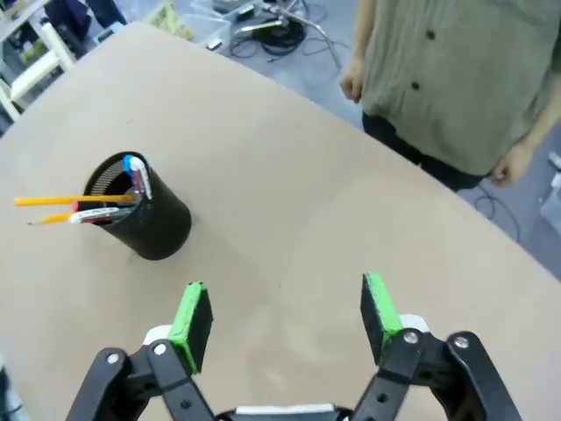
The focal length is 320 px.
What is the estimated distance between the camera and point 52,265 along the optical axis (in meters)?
0.358

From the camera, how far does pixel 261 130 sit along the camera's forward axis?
1.293 feet

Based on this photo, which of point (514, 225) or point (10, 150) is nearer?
point (10, 150)

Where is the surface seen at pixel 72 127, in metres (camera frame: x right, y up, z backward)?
(-0.376, 0.164, -0.473)

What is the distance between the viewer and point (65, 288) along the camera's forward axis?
1.117 ft

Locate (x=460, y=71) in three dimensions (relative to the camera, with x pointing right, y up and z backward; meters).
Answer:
(0.239, 0.196, -0.347)

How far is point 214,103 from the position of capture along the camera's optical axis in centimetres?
42.9

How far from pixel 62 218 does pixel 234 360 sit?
0.208 m

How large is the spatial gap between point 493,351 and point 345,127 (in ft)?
0.998

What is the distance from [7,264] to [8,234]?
58mm

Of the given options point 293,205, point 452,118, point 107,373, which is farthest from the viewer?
point 452,118

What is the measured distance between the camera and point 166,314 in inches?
12.27

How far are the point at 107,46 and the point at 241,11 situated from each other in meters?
1.591

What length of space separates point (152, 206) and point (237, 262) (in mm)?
105

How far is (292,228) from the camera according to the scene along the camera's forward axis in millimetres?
332

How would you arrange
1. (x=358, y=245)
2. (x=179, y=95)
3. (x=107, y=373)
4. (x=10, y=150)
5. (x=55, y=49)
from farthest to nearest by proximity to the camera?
1. (x=55, y=49)
2. (x=10, y=150)
3. (x=179, y=95)
4. (x=358, y=245)
5. (x=107, y=373)

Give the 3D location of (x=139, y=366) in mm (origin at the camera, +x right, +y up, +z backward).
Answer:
(-45, -47, -88)

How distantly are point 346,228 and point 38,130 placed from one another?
61.9 centimetres

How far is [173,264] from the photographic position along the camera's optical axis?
0.334 meters

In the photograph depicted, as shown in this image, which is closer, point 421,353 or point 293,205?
point 421,353

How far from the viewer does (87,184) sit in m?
0.281

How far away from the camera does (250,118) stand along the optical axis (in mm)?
406

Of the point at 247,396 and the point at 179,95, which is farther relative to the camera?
the point at 179,95
